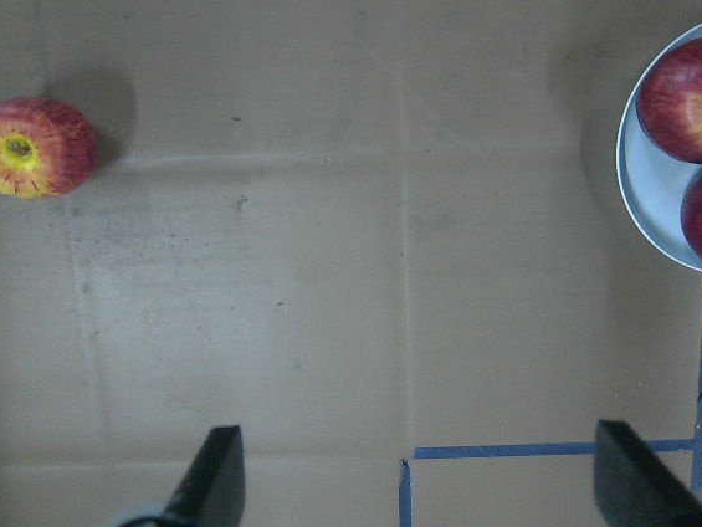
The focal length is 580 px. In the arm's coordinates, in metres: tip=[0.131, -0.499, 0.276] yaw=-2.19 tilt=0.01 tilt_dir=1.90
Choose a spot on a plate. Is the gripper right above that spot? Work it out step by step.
Plate: at (652, 179)
Spot straight below the gripper: (394, 267)
Error right in the image: about 0.182 m
Error up in the image: about 0.060 m
Image right, in the arm's axes = (cos(yaw), sin(yaw)) = (cos(-2.19), sin(-2.19)) = (-0.580, -0.814)
Image up, in the arm's axes = (-sin(yaw), cos(yaw)) = (0.814, -0.580)
Move = error right * image right + error up * image up = 0.182 * (-0.580, -0.814) + 0.060 * (0.814, -0.580) = (-0.057, -0.183) m
Goal = tip + move = (0.131, -0.499) + (-0.057, -0.183) = (0.074, -0.682) m
Distance to move = sqrt((-0.057)^2 + (-0.183)^2) = 0.192 m
Lined up (within 0.02 m)? 0.192 >= 0.02, so no
